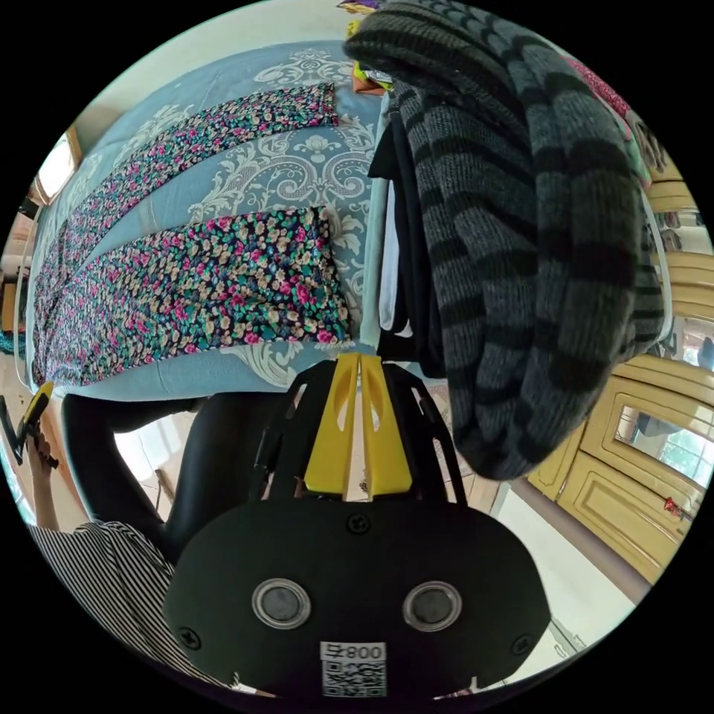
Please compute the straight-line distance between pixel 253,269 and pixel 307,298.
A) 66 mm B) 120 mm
A
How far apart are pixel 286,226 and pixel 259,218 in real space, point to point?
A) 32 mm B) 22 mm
A
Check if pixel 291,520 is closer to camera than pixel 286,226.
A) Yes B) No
A
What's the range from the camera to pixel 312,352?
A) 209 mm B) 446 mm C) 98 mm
A
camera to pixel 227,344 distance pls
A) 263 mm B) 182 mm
B
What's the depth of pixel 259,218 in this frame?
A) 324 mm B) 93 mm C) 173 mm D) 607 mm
C
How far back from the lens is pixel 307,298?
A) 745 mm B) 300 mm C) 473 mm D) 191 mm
D
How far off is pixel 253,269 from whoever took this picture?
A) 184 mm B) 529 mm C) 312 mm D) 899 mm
A
